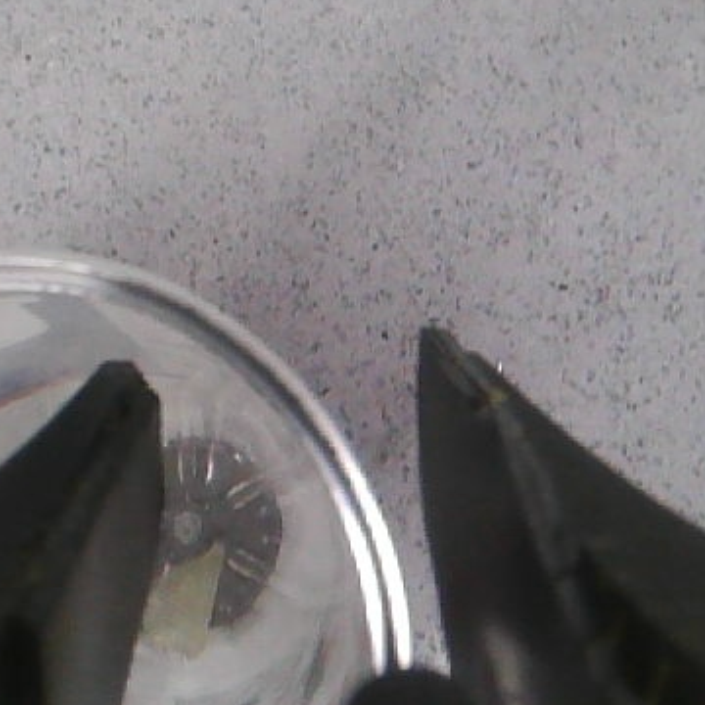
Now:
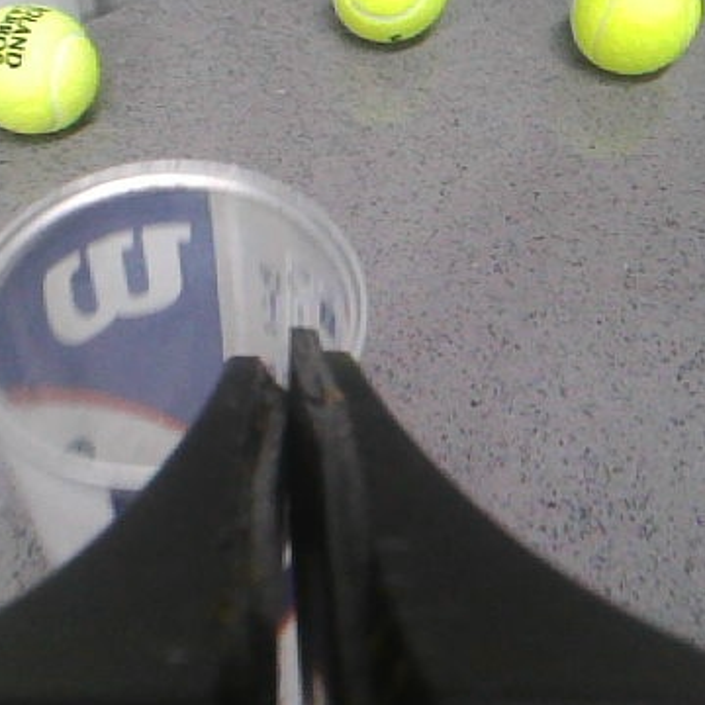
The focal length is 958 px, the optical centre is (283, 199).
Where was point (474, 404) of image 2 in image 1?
[477, 169]
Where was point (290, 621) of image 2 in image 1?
moved
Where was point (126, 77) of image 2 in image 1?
out of view
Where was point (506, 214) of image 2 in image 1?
out of view
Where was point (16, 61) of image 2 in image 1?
out of view
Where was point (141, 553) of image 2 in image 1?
on the gripper
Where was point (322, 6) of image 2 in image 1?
out of view
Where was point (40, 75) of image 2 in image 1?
out of view
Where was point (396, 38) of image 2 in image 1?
out of view
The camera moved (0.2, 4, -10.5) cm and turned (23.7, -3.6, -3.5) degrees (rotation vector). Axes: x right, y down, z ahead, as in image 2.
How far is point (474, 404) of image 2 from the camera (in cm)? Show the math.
Same point in image 1: (477, 169)
Lens distortion: small
Corrected for the turn = (477, 169) rotated by (-23.7, 3.6, 3.5) degrees = (548, 603)
Disparity in y = 603 - 404 = 199 px
Pixels from centre = 603 - 199 = 404 px
Depth = (focal length × move down - pixels from centre × move ahead) / disparity = (958 × 4 - 404 × (-10.5)) / 199 = (3832 - (-4242)) / 199 = 8074 / 199 = 40.6 cm
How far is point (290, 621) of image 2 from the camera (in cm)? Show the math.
Same point in image 1: it moved, so can't triangulate
Depth by eye ≈ 9.9 cm
